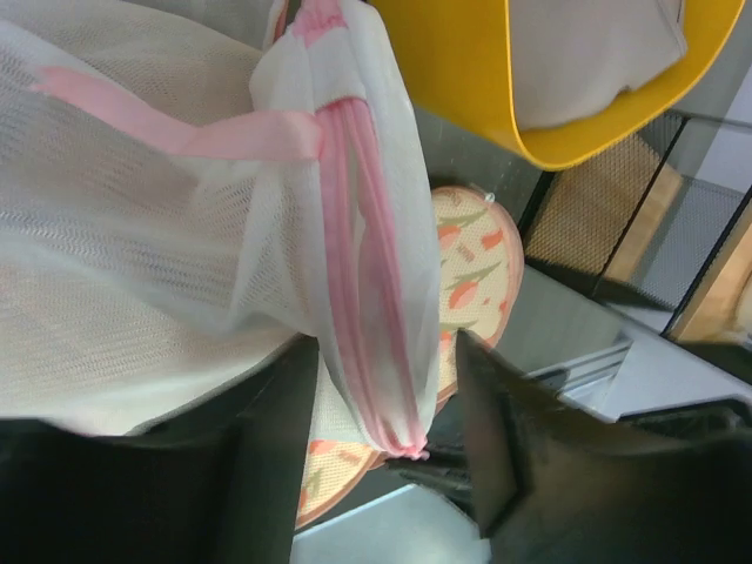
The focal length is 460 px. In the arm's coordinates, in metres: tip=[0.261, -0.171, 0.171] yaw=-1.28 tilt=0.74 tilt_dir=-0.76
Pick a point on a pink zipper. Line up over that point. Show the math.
Pink zipper: pixel (367, 317)
Where the gripper would land: (384, 341)
Gap right in the picture ≈ -0.010 m
Gap up in the picture ≈ 0.016 m
Picture right, in the arm's axes = (cos(yaw), sin(yaw)) = (cos(-1.28), sin(-1.28)) = (0.287, -0.958)
Picture up, in the arm's axes = (-sin(yaw), cos(yaw)) = (0.958, 0.287)
Move = gap right * picture right + gap up * picture up = -0.010 * (0.287, -0.958) + 0.016 * (0.958, 0.287) = (0.012, 0.014) m
New position = tip + move = (0.261, -0.171) + (0.012, 0.014) = (0.273, -0.157) m
Distance to move = sqrt(0.012^2 + 0.014^2) = 0.018 m
Lined up already (within 0.02 m)? 0.018 < 0.02, so yes
